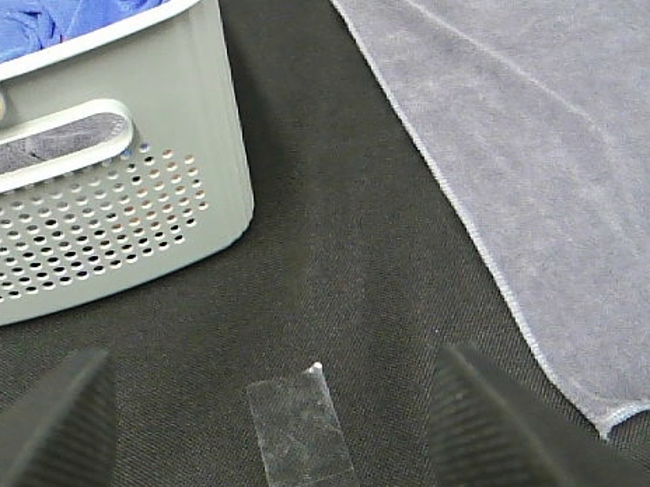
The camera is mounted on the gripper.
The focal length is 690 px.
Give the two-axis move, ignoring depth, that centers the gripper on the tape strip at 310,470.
23 millimetres right, 180 millimetres down
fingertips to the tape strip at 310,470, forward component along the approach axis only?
188 millimetres
